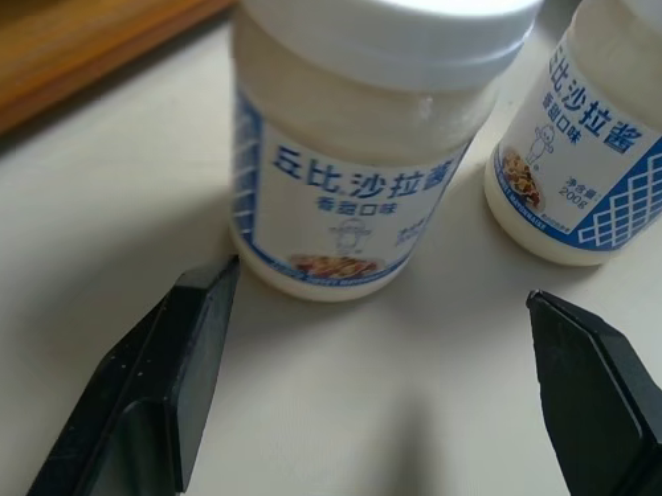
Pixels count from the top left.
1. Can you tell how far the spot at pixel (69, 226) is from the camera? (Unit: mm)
150 mm from the camera.
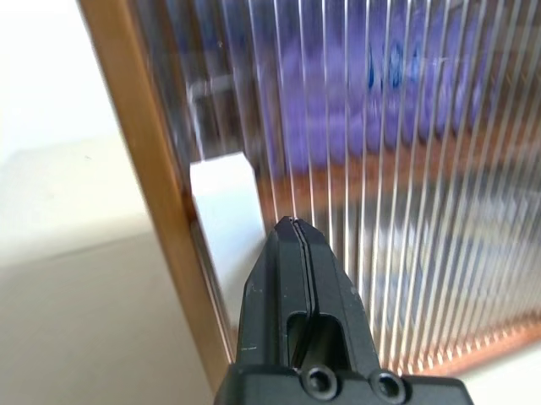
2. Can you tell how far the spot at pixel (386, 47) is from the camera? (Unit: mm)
98 mm from the camera.
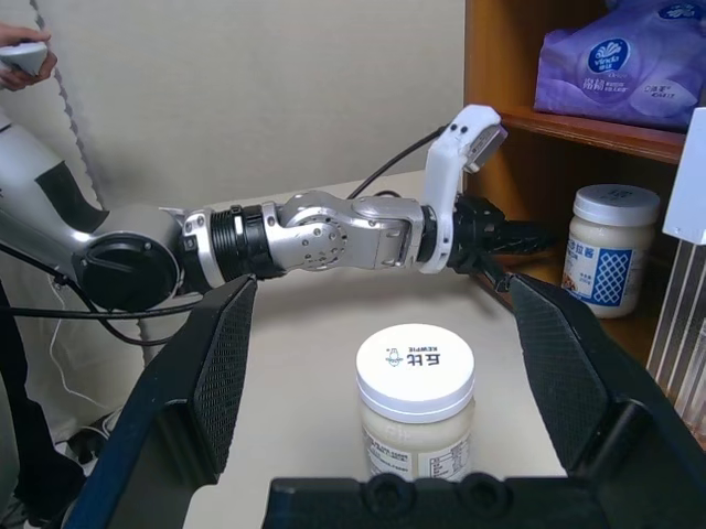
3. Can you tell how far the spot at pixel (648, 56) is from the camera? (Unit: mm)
273 mm from the camera.
